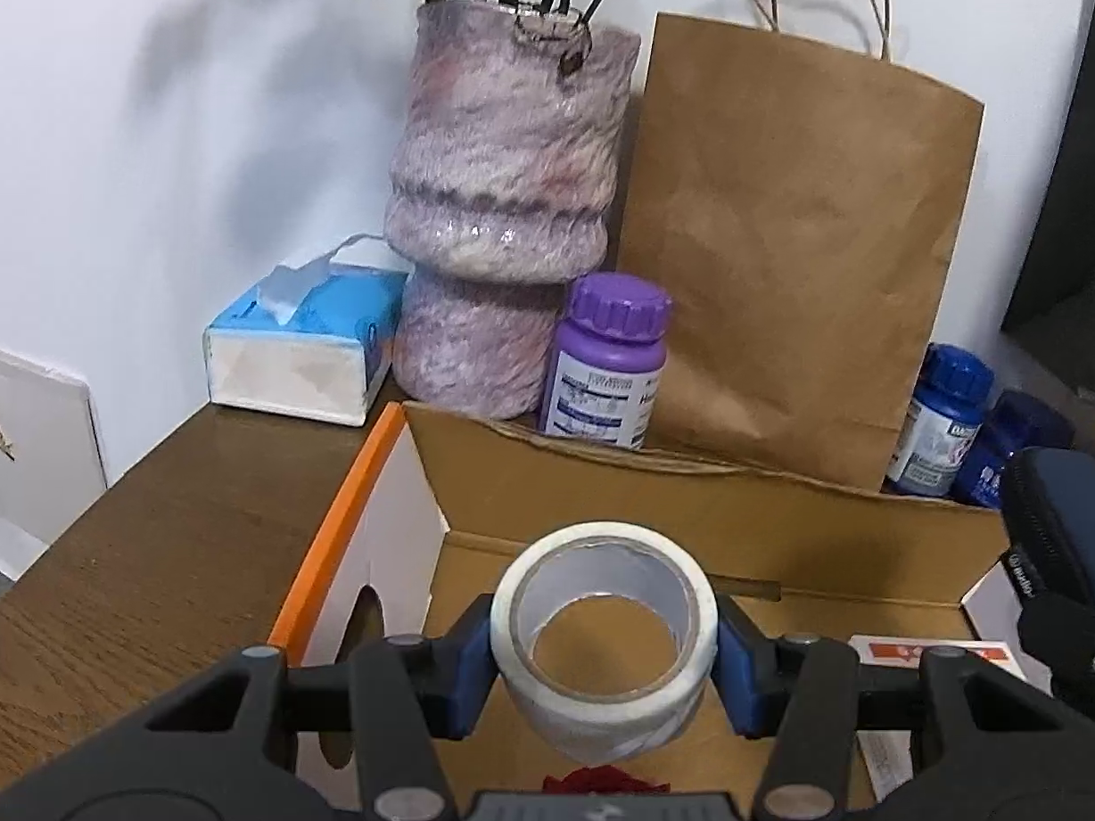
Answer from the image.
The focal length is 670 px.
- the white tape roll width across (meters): 0.045
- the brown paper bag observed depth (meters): 0.343
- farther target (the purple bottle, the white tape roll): purple bottle
